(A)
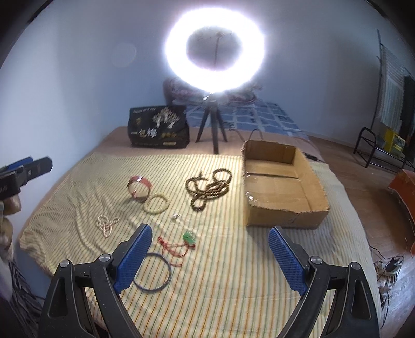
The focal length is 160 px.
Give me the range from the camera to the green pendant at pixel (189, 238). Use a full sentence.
In camera coordinates, the green pendant at pixel (189, 238) has a depth of 26.7cm.
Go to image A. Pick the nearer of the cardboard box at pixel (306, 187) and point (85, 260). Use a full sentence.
For the cardboard box at pixel (306, 187) versus point (85, 260), closer to the camera is point (85, 260).
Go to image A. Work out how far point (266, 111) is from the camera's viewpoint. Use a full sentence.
The picture puts point (266, 111) at a depth of 110.4cm.
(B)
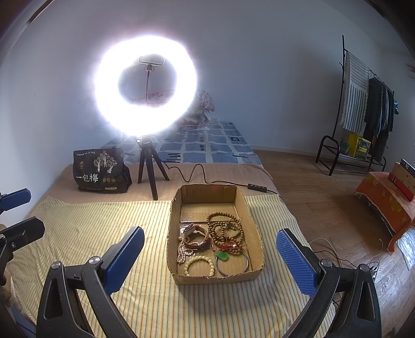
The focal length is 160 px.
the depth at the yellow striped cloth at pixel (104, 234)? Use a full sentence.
The yellow striped cloth at pixel (104, 234) is at a depth of 33.1cm.
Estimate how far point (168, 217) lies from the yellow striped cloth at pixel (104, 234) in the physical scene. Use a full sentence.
In the real scene, the yellow striped cloth at pixel (104, 234) and point (168, 217) are separated by 18.5cm, point to point.
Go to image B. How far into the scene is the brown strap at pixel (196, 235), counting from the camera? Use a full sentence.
The z-distance from the camera to the brown strap at pixel (196, 235) is 36.1cm.
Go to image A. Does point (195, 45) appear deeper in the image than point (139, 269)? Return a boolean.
true
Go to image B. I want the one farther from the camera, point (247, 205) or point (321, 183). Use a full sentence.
From the camera's viewpoint, the farther of point (247, 205) and point (321, 183) is point (321, 183).
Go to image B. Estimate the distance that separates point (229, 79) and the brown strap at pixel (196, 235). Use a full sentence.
The segment joining point (229, 79) and the brown strap at pixel (196, 235) has a length of 157.3cm.
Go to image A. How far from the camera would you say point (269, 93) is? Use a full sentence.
From where the picture was taken, point (269, 93) is about 143.7cm away.
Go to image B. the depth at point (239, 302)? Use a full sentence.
From where the picture was taken, point (239, 302) is about 22.7cm away.
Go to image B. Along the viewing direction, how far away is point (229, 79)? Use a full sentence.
The distance from the camera to point (229, 79) is 139.3cm.
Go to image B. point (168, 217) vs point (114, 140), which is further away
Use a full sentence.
Out of point (168, 217) and point (114, 140), the one further from the camera is point (114, 140).
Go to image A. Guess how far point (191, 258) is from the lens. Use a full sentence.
The distance between the lens and point (191, 258) is 23.9cm.
